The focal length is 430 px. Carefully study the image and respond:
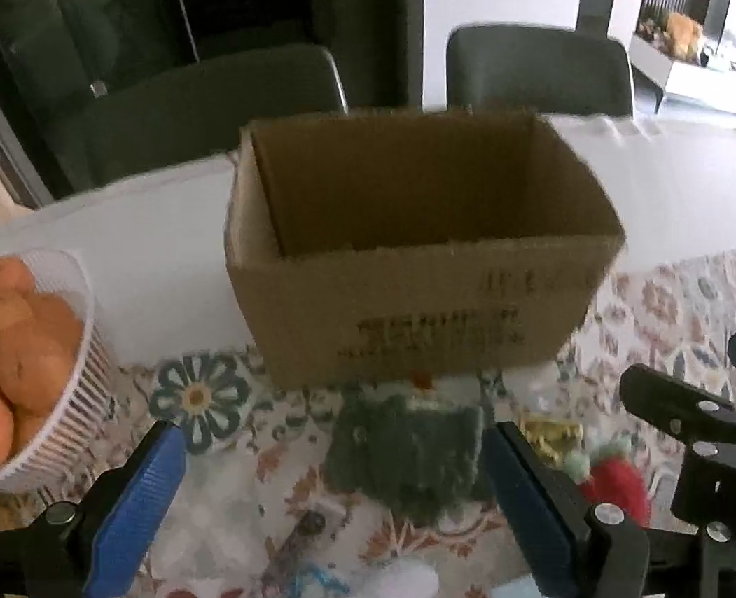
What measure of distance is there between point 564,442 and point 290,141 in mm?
311

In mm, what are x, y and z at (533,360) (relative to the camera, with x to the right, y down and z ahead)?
(136, 49, 334)

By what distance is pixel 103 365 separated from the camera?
1.049ft

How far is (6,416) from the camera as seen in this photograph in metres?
0.229

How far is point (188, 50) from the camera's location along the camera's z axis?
116.0cm

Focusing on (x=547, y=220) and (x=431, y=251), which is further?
(x=547, y=220)

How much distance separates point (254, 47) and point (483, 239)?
1345 mm

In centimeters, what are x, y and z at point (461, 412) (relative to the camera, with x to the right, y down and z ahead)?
(6.7, 8.0, 29.2)

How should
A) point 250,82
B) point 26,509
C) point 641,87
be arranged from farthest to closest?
point 641,87, point 250,82, point 26,509

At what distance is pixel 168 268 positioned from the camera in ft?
1.387

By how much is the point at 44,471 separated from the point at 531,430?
1.297ft

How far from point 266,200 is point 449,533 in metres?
0.298

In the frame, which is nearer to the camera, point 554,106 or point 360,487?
point 360,487

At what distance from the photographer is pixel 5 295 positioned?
0.891ft

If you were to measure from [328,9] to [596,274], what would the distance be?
4.833 ft

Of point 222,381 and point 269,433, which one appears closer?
point 269,433

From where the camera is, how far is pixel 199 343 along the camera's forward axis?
36.8cm

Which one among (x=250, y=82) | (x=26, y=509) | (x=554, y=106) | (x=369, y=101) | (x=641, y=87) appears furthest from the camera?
(x=641, y=87)

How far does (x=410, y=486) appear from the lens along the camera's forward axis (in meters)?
0.269

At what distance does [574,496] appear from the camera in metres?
0.079

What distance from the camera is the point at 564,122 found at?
571 millimetres

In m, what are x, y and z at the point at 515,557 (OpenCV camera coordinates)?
(0.111, 0.184, 0.258)

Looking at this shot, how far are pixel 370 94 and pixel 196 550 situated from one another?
5.561 ft
